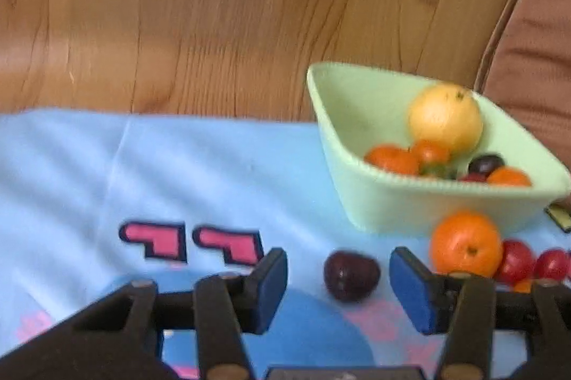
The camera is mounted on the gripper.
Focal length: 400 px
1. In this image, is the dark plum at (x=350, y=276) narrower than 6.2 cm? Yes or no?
yes
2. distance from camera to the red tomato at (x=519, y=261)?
20.9 cm
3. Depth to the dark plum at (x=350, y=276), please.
17.9 cm
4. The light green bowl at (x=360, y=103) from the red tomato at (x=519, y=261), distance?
18.9 cm
